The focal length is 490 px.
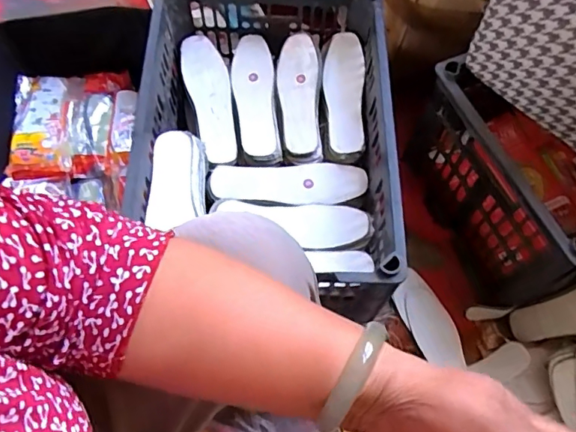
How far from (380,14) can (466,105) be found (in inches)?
7.86

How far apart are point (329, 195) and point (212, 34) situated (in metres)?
0.366

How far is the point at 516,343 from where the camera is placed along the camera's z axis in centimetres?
76.3

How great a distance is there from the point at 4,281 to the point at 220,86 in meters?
0.630

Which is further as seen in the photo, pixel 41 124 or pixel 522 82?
pixel 41 124

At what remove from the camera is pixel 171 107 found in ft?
2.696

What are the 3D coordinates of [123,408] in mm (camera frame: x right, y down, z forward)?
(-131, 154, 386)

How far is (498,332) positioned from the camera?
80.2 centimetres

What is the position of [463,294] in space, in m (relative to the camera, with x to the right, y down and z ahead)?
(0.296, 0.133, 0.825)

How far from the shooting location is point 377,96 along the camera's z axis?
2.432 ft

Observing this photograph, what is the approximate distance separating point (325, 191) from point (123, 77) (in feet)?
1.758

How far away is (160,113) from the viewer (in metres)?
0.754

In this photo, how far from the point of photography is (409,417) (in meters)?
0.265

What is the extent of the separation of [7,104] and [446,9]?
33.04 inches

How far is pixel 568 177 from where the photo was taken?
34.64 inches

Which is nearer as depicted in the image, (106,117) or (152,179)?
(152,179)

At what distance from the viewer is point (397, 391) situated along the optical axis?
27.1 cm

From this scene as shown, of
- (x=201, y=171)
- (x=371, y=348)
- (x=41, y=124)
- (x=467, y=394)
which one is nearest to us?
(x=467, y=394)

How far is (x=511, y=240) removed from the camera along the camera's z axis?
724 mm

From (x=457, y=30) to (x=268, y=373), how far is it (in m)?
0.738

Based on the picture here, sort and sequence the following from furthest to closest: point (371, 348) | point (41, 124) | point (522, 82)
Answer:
point (41, 124) → point (522, 82) → point (371, 348)

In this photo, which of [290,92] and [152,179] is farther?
[290,92]

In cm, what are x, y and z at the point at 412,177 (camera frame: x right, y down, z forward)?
(24.0, -7.4, 95.3)
